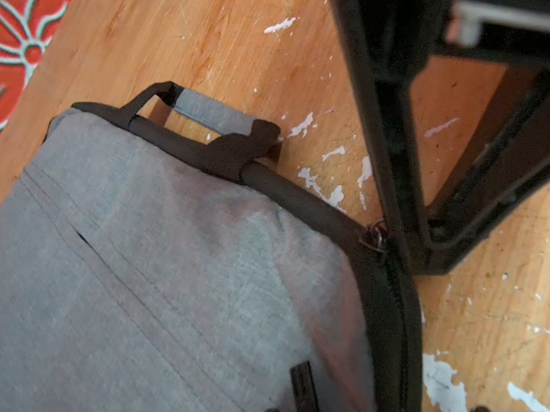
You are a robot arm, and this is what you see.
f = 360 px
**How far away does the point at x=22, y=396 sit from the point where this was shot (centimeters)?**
Approx. 23 cm.

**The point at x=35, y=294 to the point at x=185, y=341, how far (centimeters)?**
Approx. 14 cm.

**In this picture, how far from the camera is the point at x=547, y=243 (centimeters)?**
Approx. 12 cm.

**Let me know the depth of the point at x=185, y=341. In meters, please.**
Approx. 0.17 m.

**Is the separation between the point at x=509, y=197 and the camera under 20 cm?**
Yes.

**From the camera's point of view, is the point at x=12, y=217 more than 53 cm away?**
No.

